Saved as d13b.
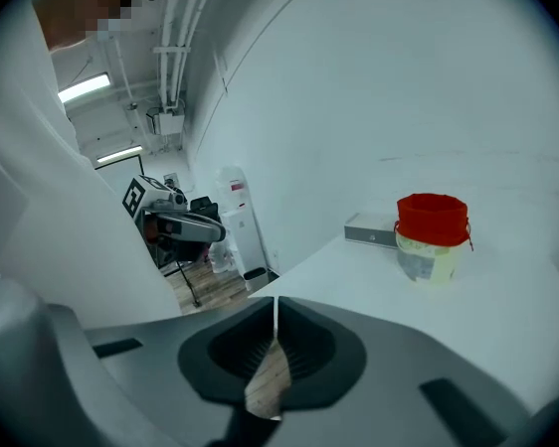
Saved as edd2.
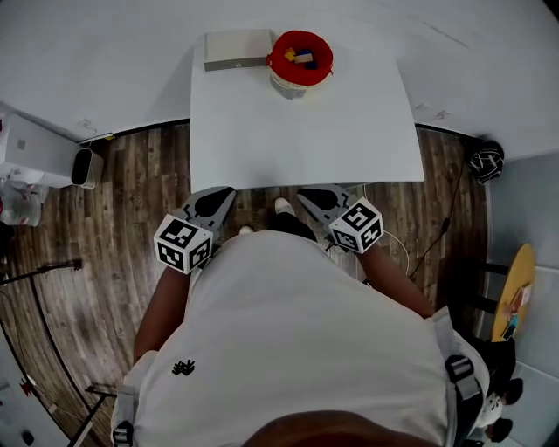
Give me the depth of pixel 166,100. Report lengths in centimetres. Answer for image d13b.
148.5 cm

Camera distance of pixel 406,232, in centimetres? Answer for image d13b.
31.7 cm

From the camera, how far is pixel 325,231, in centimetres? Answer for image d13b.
89.1 cm

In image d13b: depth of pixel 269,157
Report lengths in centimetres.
106.5 cm

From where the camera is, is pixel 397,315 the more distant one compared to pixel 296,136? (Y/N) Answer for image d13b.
N

